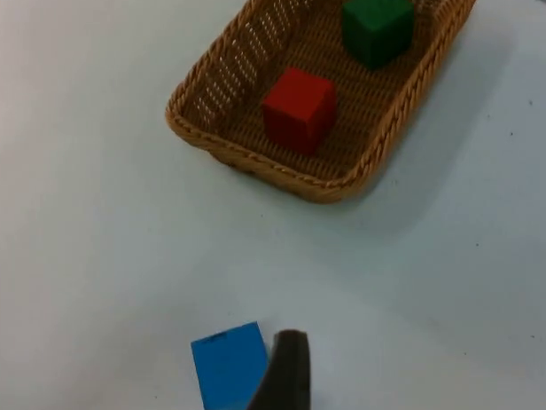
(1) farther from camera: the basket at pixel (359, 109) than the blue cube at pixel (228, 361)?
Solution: yes
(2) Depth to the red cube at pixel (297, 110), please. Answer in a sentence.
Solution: It's 46.7 cm away.
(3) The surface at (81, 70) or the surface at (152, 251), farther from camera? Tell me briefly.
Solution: Probably the surface at (81, 70).
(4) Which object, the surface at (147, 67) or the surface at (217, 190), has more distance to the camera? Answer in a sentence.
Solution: The surface at (147, 67) is further.
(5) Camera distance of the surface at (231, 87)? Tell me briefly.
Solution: Close to 53.3 cm.
